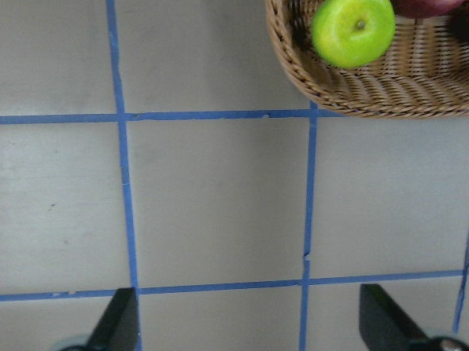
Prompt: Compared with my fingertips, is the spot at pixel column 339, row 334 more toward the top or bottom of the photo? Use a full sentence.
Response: The spot at pixel column 339, row 334 is closer to the bottom edge than the fingertips.

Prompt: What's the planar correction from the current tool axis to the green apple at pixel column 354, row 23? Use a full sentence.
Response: To point right at the green apple at pixel column 354, row 23, I need to shift 11.8 centimetres right and 17.0 centimetres up.

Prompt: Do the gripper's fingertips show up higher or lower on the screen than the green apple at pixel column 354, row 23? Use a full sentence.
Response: In the image, the gripper's fingertips appear lower than the green apple at pixel column 354, row 23.

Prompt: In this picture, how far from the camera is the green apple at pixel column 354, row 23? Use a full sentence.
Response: From where the picture was taken, the green apple at pixel column 354, row 23 is about 35.3 centimetres away.

